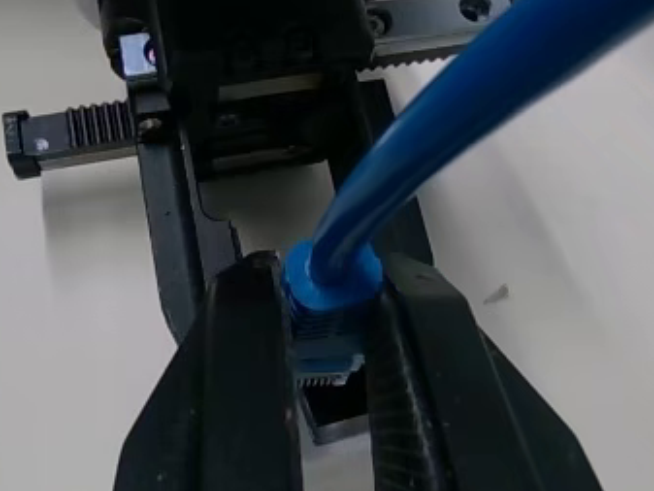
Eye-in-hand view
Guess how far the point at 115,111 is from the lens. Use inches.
6.1 in

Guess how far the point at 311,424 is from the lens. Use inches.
4.6 in

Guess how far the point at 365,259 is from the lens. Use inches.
3.4 in

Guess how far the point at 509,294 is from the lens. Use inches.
7.1 in

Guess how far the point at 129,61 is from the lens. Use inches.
4.9 in

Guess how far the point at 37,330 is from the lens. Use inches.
6.3 in

